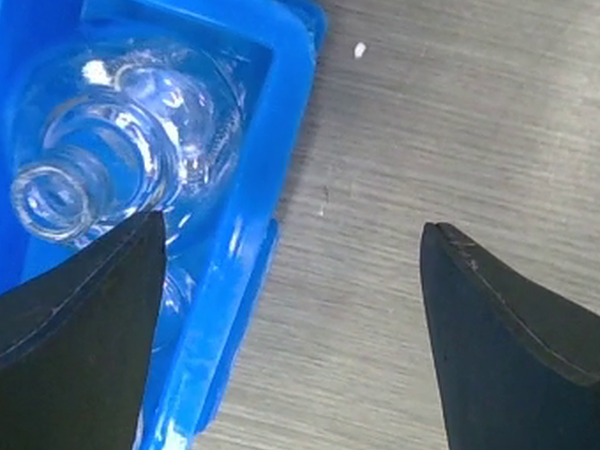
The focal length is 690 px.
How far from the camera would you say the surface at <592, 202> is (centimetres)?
24.9 centimetres.
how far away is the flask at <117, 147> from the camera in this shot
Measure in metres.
0.186 metres.
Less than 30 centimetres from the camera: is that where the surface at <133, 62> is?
Yep.
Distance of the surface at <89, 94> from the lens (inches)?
7.6 inches.
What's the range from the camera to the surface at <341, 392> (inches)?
11.5 inches.
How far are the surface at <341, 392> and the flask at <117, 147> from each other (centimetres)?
15.5 centimetres.
